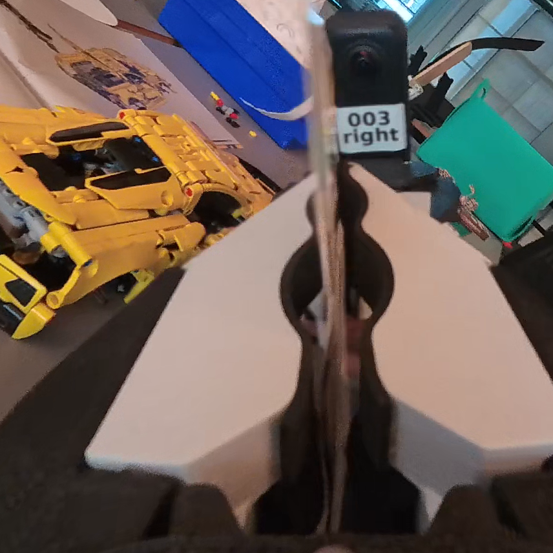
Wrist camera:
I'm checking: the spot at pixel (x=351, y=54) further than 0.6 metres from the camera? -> no
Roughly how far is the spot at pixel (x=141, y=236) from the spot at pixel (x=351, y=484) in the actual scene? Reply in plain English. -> As the crow flies, the spot at pixel (x=141, y=236) to the spot at pixel (x=351, y=484) is 0.165 metres.
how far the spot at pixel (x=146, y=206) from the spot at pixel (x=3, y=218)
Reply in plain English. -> In the real scene, the spot at pixel (x=146, y=206) and the spot at pixel (x=3, y=218) are separated by 0.064 metres, point to point.
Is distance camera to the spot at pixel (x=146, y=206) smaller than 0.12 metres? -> no
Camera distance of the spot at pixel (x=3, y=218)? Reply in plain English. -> The spot at pixel (x=3, y=218) sits 0.255 metres from the camera.
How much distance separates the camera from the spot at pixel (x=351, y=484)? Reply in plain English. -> The spot at pixel (x=351, y=484) is at a depth of 0.277 metres.
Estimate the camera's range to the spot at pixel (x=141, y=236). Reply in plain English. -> The depth of the spot at pixel (x=141, y=236) is 0.275 metres.
